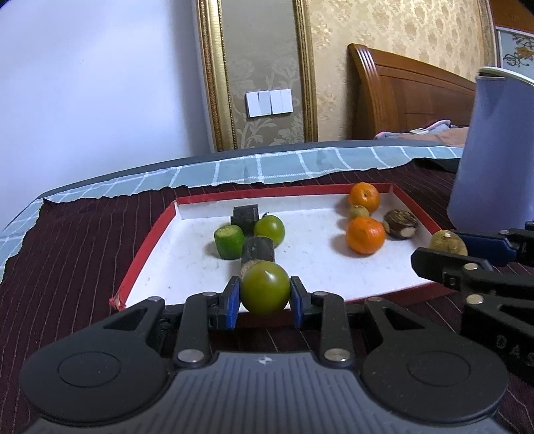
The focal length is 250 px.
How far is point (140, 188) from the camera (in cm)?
48.3
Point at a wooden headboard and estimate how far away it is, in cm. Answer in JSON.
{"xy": [401, 94], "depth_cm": 96.6}
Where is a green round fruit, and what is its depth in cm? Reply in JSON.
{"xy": [264, 289], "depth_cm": 13.3}
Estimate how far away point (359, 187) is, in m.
0.307
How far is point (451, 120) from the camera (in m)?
1.158
